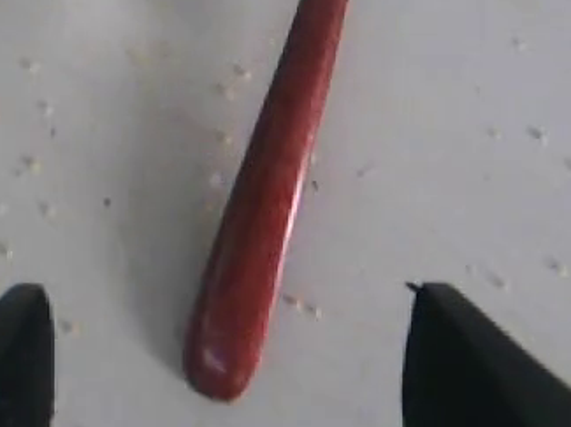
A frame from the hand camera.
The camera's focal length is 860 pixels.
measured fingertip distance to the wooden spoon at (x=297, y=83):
6.9 centimetres
